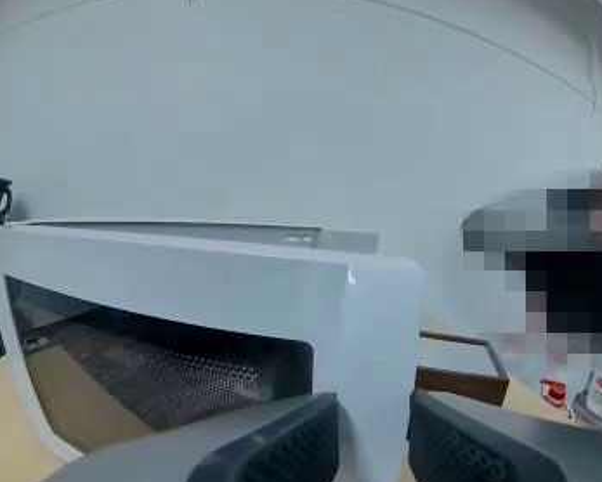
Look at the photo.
Taking the toaster oven door seen at x=184, y=269 as the reference, the surface at x=587, y=143 is farther away by 108 cm.
Along the camera's viewing axis, the surface at x=491, y=283 is 125 cm out.
Looking through the camera, the surface at x=549, y=125 is about 117 cm away.
